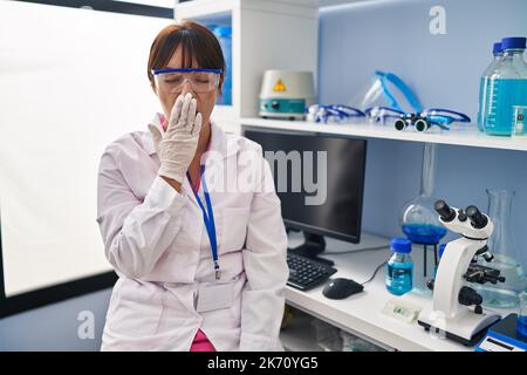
- How long is the plastic bottle with blue liquid at (x=485, y=83) please? No need to be exact. Tell me briefly.
- Best guess, 0.2 meters.
- From this photo, how wide is the microscope at (x=456, y=274)? No need to be exact. Tell me briefly.
- About 0.2 meters, judging by the image.
- Can you estimate how far the blue lanyard at (x=207, y=220) is from the glass flask at (x=424, y=219)? No need to be exact. Tell me briefly.
- Somewhere around 0.7 meters.
- Would the white latex glove at (x=178, y=138) go between two walls 0.2 meters apart? (yes/no)
- Yes
- Which has the lower depth value, the glass flask at (x=424, y=219) or the white latex glove at (x=178, y=138)? Tell me briefly.
- Closer: the white latex glove
- Does the glass flask at (x=424, y=219) have a width larger than 0.2 meters? (yes/no)
- No
- Which one is closer up, the blue lanyard at (x=207, y=220) or the computer monitor at (x=316, y=183)? Tell me briefly.
- The blue lanyard, it seems.
